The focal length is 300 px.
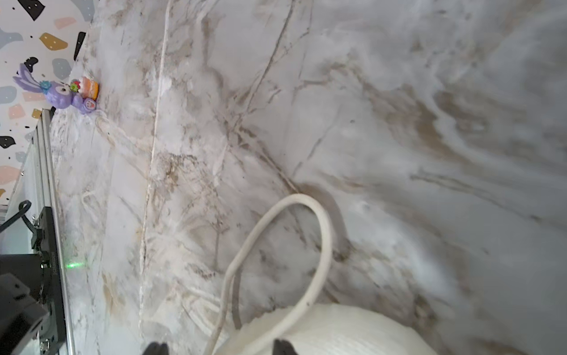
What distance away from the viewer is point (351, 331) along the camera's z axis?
12.1 centimetres

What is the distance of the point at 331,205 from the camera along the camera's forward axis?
6.41 inches

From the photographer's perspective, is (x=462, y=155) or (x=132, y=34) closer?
(x=462, y=155)

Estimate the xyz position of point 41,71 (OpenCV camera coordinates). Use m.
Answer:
(-0.431, -0.179, 0.462)

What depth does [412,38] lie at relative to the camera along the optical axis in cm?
15.4

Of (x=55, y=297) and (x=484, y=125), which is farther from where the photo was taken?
(x=55, y=297)

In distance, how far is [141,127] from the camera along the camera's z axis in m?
0.280

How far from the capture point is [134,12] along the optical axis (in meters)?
0.323

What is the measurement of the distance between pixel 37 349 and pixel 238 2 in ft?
1.604

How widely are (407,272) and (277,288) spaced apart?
67 millimetres

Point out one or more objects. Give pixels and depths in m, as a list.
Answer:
- purple bunny toy (65, 91): 0.329 m

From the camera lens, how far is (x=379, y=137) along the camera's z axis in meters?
0.155

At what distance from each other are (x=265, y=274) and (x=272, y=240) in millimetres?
19

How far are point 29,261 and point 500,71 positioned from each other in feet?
1.586

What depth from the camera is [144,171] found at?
268 millimetres

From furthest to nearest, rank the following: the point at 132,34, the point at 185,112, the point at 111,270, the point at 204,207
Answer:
the point at 132,34 > the point at 111,270 > the point at 185,112 > the point at 204,207

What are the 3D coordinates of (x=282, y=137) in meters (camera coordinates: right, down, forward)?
(-0.003, -0.022, 0.186)

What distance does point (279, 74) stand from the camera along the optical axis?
0.634 feet
